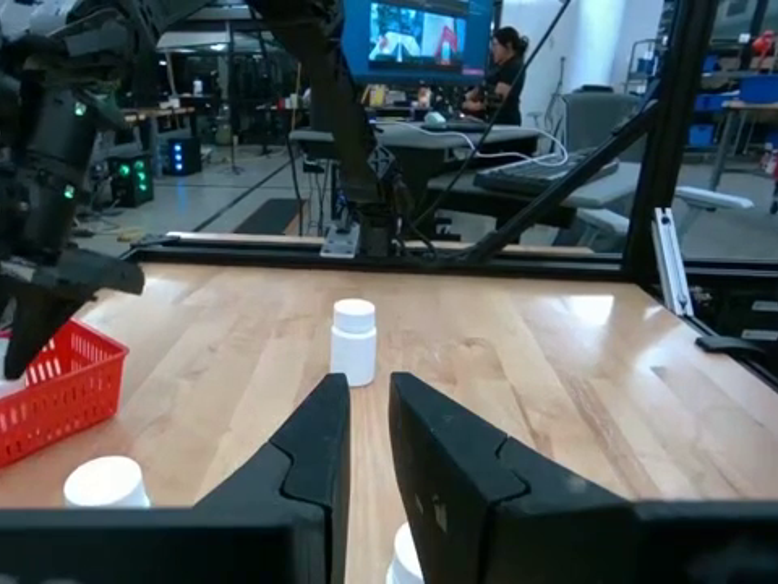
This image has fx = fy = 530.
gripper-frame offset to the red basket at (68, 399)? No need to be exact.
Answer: Left: 20 cm, down: 15 cm and forward: 24 cm
